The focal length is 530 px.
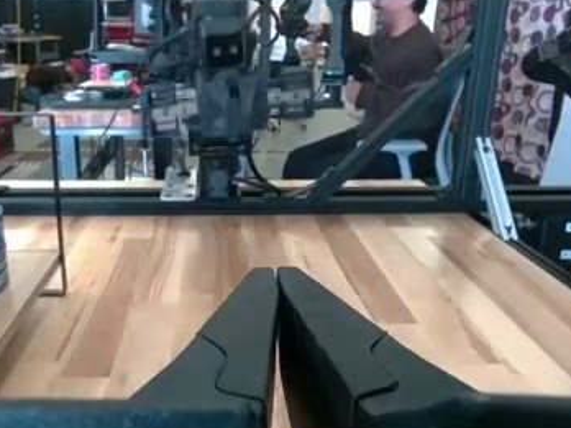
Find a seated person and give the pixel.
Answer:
(384, 35)

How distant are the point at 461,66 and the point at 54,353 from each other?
638 mm

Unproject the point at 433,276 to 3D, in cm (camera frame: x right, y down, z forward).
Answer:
(15.8, 6.7, 59.2)

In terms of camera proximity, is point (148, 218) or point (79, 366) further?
point (148, 218)

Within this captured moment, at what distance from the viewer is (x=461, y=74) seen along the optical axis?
770 mm

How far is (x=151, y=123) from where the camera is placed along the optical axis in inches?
21.62

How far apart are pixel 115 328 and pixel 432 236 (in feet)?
1.39

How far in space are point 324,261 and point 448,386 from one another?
55.6cm

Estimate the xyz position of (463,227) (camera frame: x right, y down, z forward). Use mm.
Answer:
(237, 17, 744)

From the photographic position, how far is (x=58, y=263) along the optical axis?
0.49 metres

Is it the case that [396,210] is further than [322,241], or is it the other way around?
[396,210]

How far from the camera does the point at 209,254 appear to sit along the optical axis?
0.62m

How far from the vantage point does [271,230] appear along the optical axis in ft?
2.33

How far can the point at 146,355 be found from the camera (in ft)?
1.40

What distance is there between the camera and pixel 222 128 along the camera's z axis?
545 millimetres

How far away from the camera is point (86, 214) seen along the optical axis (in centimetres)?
73.6

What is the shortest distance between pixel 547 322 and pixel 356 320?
0.49 m

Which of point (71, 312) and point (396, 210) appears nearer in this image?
point (71, 312)
